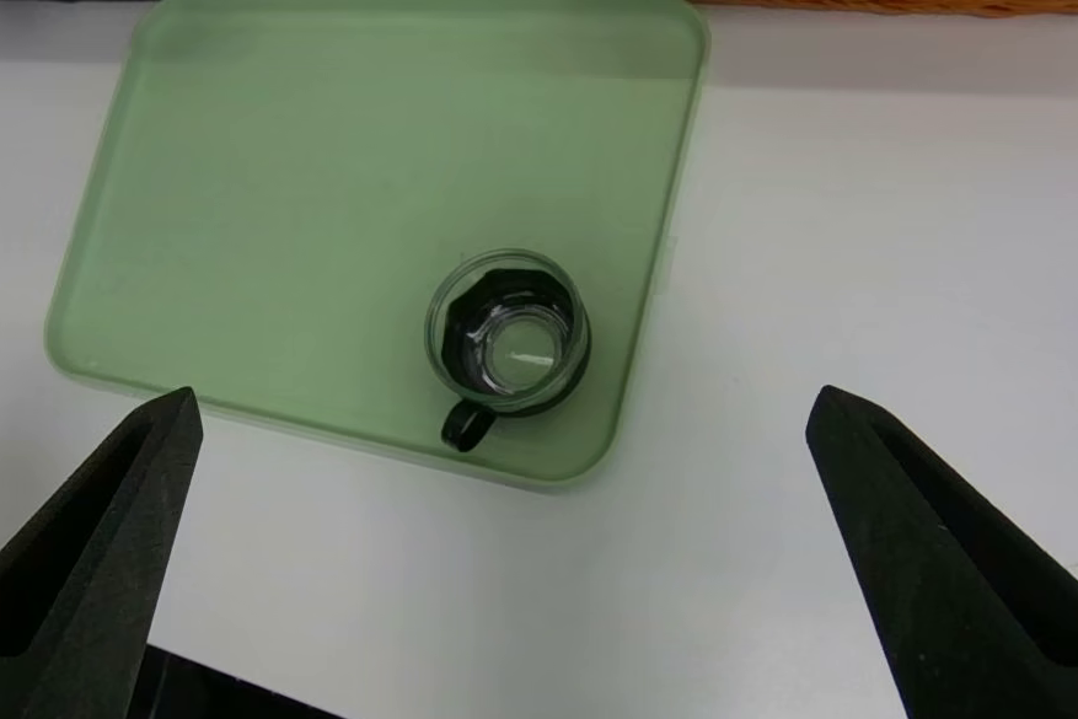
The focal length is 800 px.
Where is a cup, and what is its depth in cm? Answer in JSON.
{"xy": [505, 317], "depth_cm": 41.8}
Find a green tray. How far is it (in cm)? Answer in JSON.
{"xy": [358, 139], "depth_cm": 47.9}
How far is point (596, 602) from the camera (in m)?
0.390
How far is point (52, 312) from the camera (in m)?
0.531
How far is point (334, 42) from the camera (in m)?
0.496
